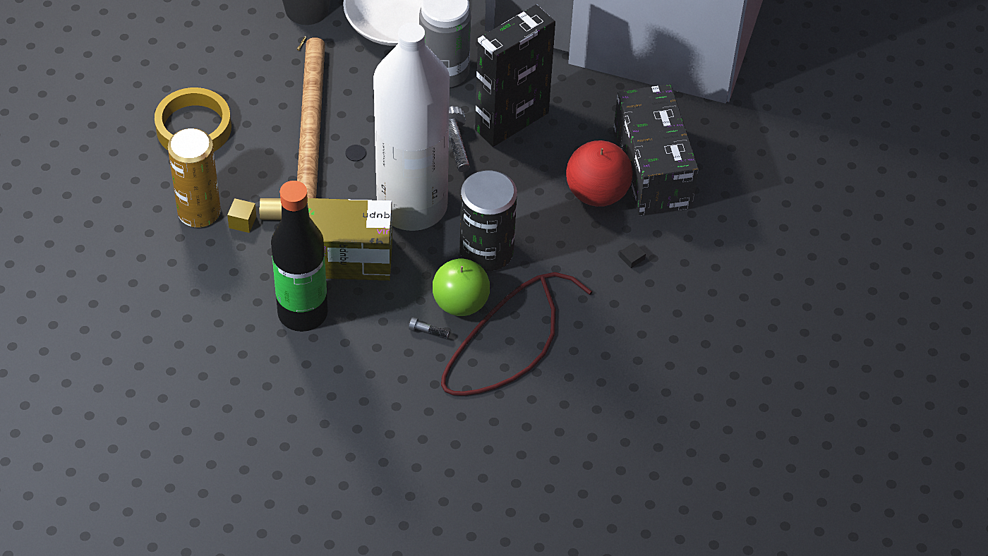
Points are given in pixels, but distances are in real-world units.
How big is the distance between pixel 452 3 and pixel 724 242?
17.82 inches

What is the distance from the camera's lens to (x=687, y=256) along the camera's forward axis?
2.64m

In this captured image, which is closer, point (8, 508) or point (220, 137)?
point (8, 508)

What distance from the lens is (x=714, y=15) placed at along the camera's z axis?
267.0 cm

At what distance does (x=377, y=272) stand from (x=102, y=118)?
43.4 cm

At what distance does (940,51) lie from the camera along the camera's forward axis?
2853 mm

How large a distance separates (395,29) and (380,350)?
50.8 cm

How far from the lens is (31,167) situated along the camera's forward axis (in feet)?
8.85

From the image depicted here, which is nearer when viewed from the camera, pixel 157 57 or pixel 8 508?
pixel 8 508

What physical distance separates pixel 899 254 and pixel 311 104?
759mm

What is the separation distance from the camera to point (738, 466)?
8.102 ft

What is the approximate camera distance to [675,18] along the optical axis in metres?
2.70

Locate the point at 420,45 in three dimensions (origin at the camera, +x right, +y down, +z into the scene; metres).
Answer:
(-0.083, -0.262, 2.431)

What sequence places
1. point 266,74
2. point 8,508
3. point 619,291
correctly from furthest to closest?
point 266,74 → point 619,291 → point 8,508

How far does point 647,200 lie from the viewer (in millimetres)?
2655

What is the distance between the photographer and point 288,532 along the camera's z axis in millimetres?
2403

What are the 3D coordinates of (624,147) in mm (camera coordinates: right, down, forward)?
(164, -164, 2700)
